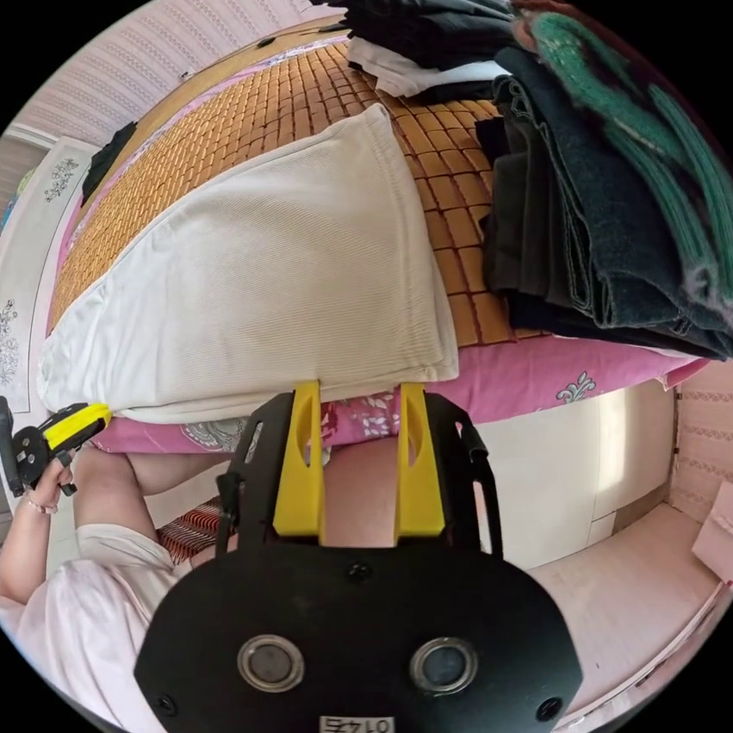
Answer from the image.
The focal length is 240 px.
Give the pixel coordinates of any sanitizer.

Not in this picture.

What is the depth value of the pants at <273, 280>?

20.3 centimeters.

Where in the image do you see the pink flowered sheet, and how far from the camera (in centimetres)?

<549, 366>, 18.6 centimeters

